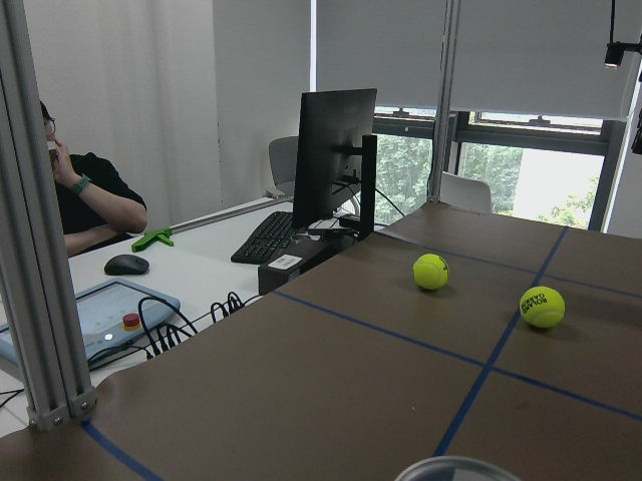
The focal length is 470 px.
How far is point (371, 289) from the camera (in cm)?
89.1
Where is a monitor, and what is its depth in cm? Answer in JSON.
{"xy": [335, 162], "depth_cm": 123.8}
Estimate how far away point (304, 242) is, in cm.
123.4
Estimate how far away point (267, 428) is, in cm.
54.4
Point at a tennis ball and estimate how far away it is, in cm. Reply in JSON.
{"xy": [543, 306], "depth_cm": 74.1}
